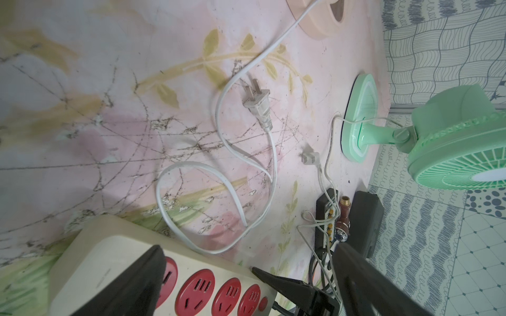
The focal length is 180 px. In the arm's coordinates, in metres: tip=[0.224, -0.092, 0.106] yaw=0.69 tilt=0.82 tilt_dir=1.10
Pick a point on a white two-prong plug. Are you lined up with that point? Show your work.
White two-prong plug: at (257, 103)
Spot straight below the gripper: (178, 201)
Error right in the picture ≈ 0.091 m
Error up in the picture ≈ 0.084 m
Picture right, in the arm's axes = (cos(yaw), sin(yaw)) = (cos(0.69), sin(0.69)) = (0.771, 0.637)
Picture up, in the arm's axes = (-sin(yaw), cos(yaw)) = (-0.637, 0.771)
Move = error right * picture right + error up * picture up = 0.091 * (0.771, 0.637) + 0.084 * (-0.637, 0.771) = (0.017, 0.123) m
New position = tip + move = (0.224, -0.092) + (0.017, 0.123) = (0.241, 0.031) m
Length of the move = sqrt(0.017^2 + 0.123^2) = 0.124 m
Lined up (within 0.02 m)? 0.124 >= 0.02, so no
